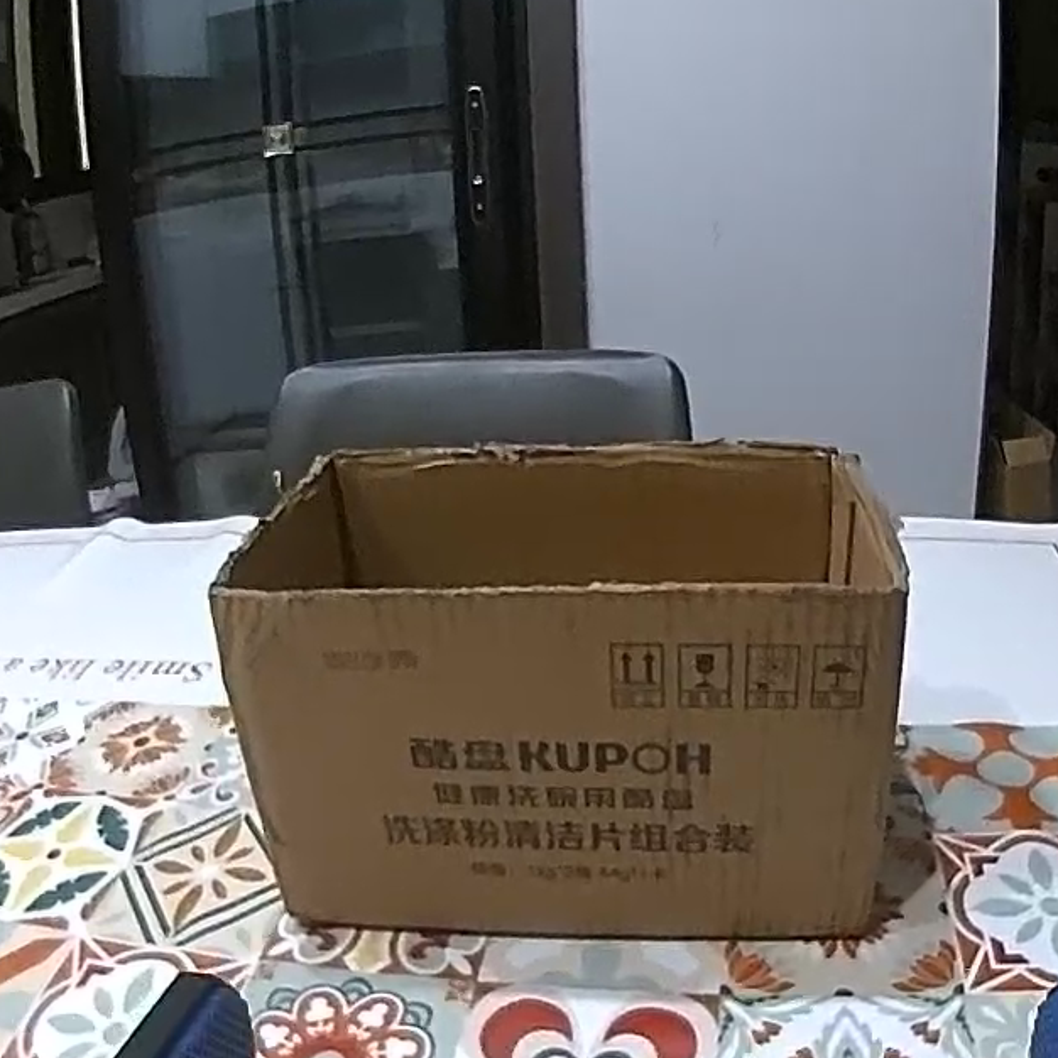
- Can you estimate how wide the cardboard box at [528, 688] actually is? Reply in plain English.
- It measures about 230 mm.
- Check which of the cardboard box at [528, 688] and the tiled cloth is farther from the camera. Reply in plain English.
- That's the tiled cloth.
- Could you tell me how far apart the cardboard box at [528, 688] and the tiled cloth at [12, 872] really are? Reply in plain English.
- About 298 mm.
